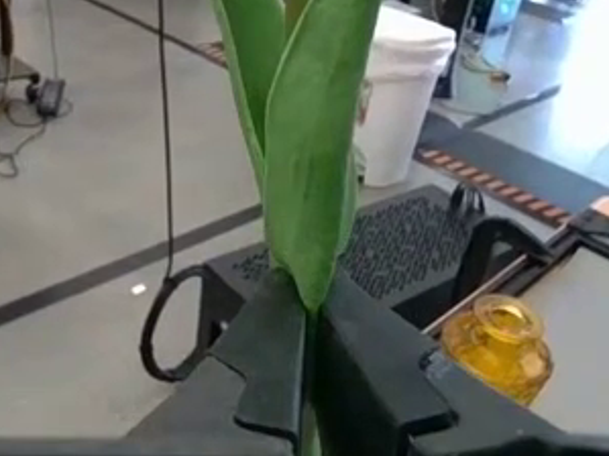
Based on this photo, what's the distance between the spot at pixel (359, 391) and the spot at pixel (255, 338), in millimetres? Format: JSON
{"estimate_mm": 14}
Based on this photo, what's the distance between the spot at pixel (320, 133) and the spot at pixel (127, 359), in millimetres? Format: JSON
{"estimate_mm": 1648}
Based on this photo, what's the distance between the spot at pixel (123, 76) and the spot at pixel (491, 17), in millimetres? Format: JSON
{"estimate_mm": 2724}
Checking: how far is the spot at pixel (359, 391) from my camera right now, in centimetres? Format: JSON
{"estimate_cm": 7.7}
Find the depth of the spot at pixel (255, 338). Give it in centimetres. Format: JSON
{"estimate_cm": 8.0}
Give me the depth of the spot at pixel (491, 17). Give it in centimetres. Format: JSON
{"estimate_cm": 466.3}
